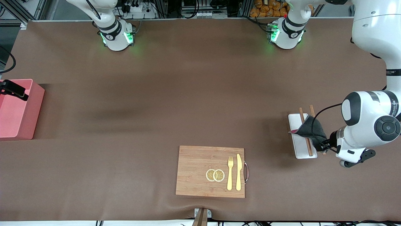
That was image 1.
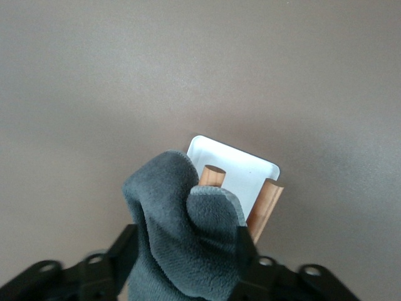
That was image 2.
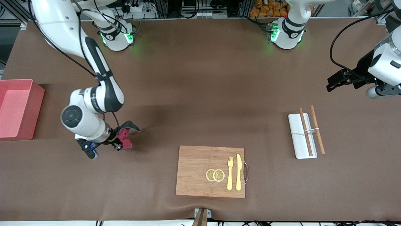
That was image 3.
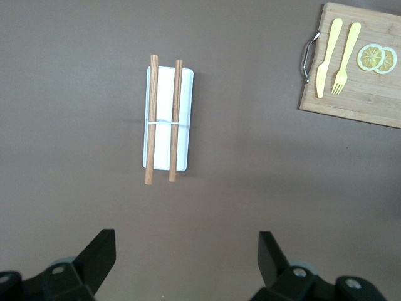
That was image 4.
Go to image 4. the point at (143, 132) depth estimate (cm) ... 58.0
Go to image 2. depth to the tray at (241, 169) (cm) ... 27.7
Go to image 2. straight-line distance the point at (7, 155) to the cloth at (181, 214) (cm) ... 27.8
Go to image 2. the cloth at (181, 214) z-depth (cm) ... 16.4
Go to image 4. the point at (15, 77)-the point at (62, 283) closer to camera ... point at (62, 283)
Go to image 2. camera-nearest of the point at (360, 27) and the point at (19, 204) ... point at (360, 27)
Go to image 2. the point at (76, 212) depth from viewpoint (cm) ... 31.3
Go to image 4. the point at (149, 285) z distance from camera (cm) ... 64.7
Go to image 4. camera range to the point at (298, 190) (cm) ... 61.5
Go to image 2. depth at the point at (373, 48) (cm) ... 24.8
